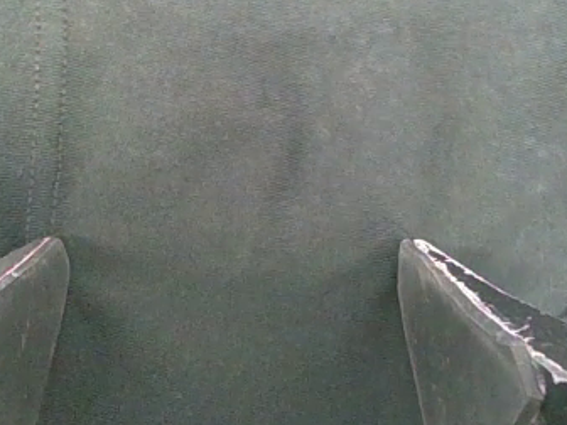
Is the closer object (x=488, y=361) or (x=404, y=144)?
(x=488, y=361)

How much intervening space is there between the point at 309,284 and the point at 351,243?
0.013 metres

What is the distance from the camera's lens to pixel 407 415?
0.523 ft

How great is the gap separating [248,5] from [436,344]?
8.2 centimetres

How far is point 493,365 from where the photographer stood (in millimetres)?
93

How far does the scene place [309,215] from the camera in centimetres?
15.0

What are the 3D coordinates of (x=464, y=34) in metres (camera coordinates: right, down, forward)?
(0.043, -0.042, 0.154)

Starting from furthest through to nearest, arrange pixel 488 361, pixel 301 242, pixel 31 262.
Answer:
pixel 301 242, pixel 31 262, pixel 488 361

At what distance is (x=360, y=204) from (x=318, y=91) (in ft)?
0.091

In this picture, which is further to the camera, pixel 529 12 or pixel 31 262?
pixel 529 12

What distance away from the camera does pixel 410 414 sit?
0.523 ft

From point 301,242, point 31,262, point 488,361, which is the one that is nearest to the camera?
point 488,361

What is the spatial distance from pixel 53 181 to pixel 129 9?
0.136 feet

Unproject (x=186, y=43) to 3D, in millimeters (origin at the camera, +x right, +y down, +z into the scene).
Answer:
(-22, -38, 144)

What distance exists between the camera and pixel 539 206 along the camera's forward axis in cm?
15.5

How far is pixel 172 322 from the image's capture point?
15.0 centimetres

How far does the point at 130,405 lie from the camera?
0.500 feet

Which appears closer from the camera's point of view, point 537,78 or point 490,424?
point 490,424

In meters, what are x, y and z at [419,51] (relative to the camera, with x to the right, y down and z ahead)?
(0.032, -0.038, 0.153)

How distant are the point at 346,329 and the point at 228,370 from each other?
0.028m

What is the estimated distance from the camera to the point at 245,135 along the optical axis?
0.483ft

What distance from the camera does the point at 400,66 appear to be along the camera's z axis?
0.498 feet
